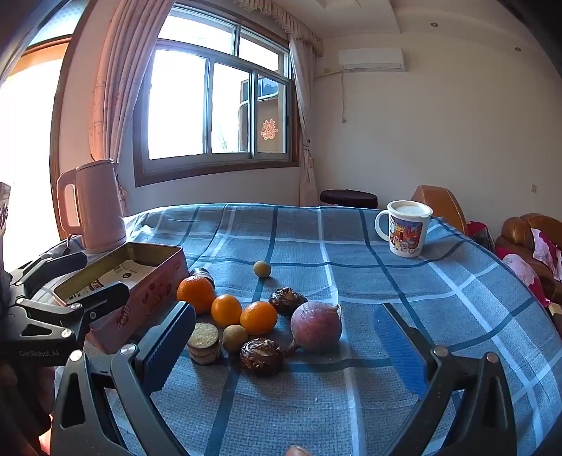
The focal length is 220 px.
Report the point-to-point distance between the spot at (455, 160) and the spot at (309, 198).
[1] 2.79 m
[2] 1.80 m
2
At what distance from the camera does the spot at (286, 391) appear?
[1] 0.08 m
[2] 0.15 m
[3] 0.02 m
[4] 0.04 m
2
Would you say the spot at (203, 279) is behind the spot at (439, 93), depth-wise, from the camera's view?
[1] Yes
[2] No
2
How far apart, point to point, are the spot at (439, 93) and the spot at (319, 182)?
[1] 1.94 m
[2] 2.73 m
1
At what distance from the camera does the spot at (391, 143) appear?
[1] 1.29 m
[2] 2.02 m
[3] 3.15 m
[4] 0.82 m
2
What's the depth of the spot at (309, 198) in this frame?
[1] 0.58 m
[2] 2.53 m
[3] 0.28 m
[4] 1.22 m
2
